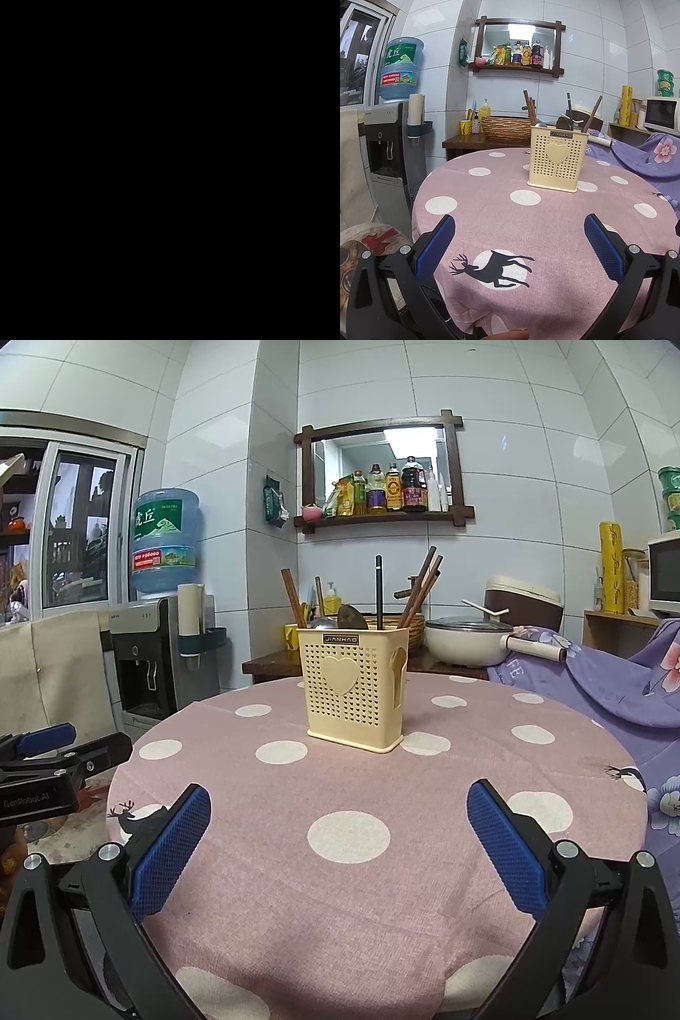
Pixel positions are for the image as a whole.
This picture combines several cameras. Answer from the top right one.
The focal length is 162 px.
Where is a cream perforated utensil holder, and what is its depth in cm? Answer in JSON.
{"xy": [558, 157], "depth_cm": 38.2}
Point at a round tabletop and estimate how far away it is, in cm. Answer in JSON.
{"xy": [545, 230], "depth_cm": 26.3}
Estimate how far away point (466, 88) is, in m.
1.181
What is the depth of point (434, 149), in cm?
96.2
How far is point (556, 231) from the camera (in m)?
0.262
